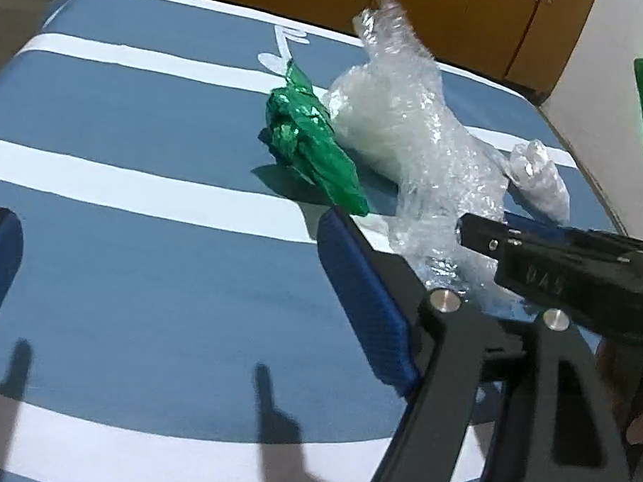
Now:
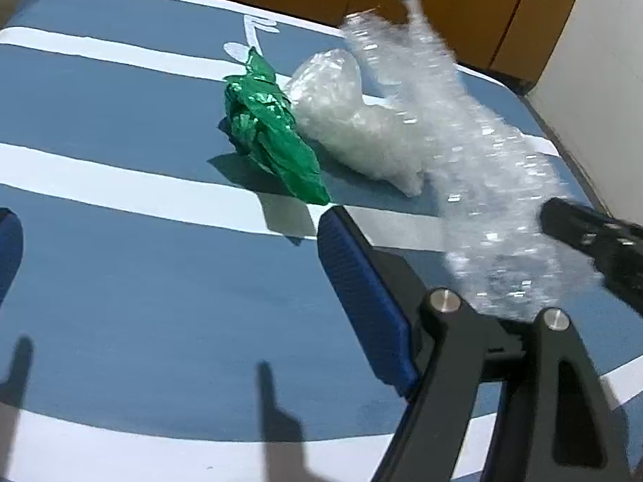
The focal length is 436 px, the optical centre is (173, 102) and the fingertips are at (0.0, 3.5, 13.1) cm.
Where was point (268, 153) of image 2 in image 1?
[311, 164]
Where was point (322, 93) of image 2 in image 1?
[361, 104]
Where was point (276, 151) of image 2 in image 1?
[319, 162]
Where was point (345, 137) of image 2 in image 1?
[381, 147]
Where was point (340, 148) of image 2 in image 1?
[376, 159]
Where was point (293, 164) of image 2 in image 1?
[337, 175]
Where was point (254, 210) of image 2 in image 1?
[295, 220]
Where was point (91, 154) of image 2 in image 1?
[124, 161]
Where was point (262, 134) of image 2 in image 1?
[304, 145]
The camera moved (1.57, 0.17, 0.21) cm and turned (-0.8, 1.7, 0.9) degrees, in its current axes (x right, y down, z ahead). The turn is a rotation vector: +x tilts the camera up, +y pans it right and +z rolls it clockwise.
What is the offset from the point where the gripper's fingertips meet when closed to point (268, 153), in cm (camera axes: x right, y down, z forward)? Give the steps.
In image 1: (311, 164)
Lens distortion: too large to triangulate
Estimated depth ≈ 20.8 cm
Right of the camera = (x - centre x) * depth / focal length = (268 - 173) * 20.8 / 436 = 4.5 cm
Down from the camera = (y - centre y) * depth / focal length = (153 - 102) * 20.8 / 436 = 2.4 cm
From the fingertips = (right, down, depth) - fingertips = (4.5, 2.4, 20.8) - (0.0, 3.5, 13.1) = (4.5, -1.1, 7.7) cm
Would the fingertips close on that exact spot? no
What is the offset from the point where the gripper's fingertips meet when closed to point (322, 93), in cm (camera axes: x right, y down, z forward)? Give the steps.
In image 1: (361, 104)
Lens distortion: too large to triangulate
Estimated depth ≈ 23.9 cm
Right of the camera ≈ 8.6 cm
Down from the camera ≈ -0.5 cm
From the fingertips = (right, down, depth) - fingertips = (8.6, -0.5, 23.9) - (0.0, 3.5, 13.1) = (8.6, -4.0, 10.8) cm
Would the fingertips close on that exact spot? no
